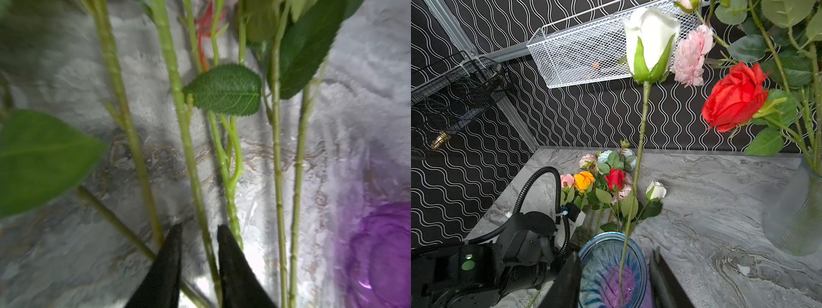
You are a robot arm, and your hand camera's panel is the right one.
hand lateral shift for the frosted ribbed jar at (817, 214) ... Right 32.7cm.
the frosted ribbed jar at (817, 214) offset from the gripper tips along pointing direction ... 16.0cm.
